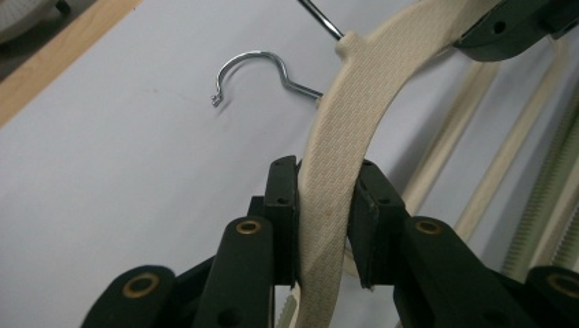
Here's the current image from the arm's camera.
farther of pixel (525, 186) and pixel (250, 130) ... pixel (250, 130)
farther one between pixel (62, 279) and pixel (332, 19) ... pixel (332, 19)
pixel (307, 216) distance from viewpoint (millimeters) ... 72
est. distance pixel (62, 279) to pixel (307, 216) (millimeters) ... 184
